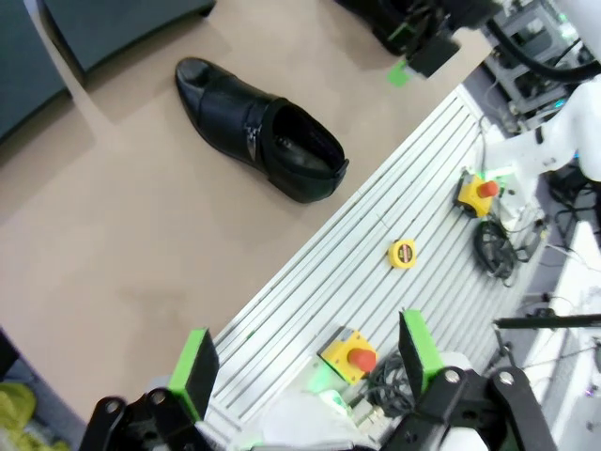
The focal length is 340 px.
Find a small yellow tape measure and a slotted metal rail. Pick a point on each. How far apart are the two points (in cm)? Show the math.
Small yellow tape measure: at (403, 255), depth ≈ 67.2 cm
Slotted metal rail: at (376, 216), depth ≈ 68.5 cm
Offset across the image ≈ 9.5 cm
Depth offset = 68.5 − 67.2 = 1.3 cm
Total distance = √(offset across the image² + depth offset²) = √(9.5² + 1.3²) = 9.6 cm
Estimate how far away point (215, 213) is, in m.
0.429
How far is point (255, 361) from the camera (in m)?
0.557
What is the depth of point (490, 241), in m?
0.773
